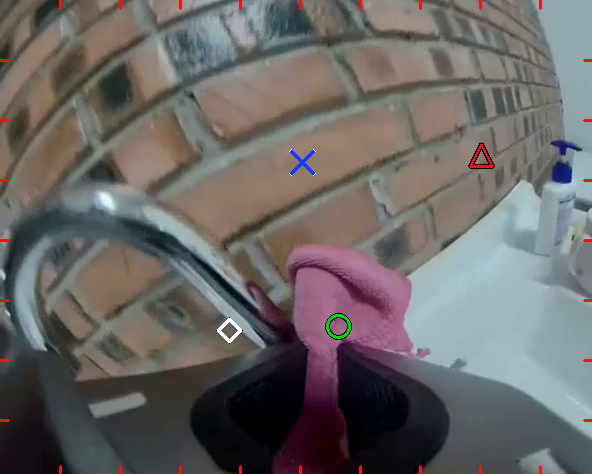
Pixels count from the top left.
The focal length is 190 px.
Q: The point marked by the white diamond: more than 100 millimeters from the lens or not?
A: yes
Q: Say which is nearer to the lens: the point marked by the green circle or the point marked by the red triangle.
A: The point marked by the green circle is nearer.
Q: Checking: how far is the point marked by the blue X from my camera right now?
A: Close to 144 millimeters.
